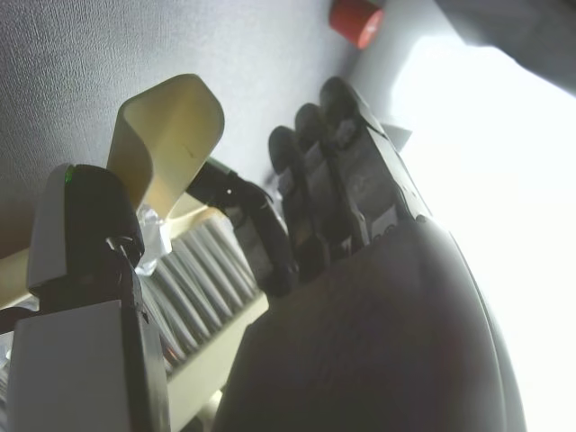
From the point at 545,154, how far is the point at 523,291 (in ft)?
0.710

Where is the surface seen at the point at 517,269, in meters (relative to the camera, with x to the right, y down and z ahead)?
(0.277, 0.053, 0.391)

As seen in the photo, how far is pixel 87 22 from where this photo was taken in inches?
4.30

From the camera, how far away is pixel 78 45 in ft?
0.369

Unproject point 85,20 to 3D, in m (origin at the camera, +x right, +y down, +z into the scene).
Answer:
(-0.084, -0.079, 0.109)

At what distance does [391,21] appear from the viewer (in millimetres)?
273

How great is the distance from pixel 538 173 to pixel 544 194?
0.028 meters

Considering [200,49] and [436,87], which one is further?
[436,87]

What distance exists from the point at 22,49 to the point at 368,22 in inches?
8.14

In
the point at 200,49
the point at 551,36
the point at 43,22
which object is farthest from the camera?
the point at 551,36

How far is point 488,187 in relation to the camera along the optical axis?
1.094ft

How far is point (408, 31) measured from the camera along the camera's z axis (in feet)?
0.884

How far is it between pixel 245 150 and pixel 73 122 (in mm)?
144

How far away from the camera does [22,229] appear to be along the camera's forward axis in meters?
0.145

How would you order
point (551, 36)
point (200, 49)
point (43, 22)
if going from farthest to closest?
point (551, 36) → point (200, 49) → point (43, 22)

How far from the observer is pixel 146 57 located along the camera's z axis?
137mm

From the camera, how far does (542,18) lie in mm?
253

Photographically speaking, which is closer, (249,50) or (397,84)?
(249,50)

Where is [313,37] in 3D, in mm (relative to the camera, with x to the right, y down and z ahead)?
(4, -149, 228)

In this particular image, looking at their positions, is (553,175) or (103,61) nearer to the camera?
(103,61)

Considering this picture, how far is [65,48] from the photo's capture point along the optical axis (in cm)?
10.9

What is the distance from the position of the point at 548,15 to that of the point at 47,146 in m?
0.383

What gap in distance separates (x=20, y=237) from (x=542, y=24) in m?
0.407
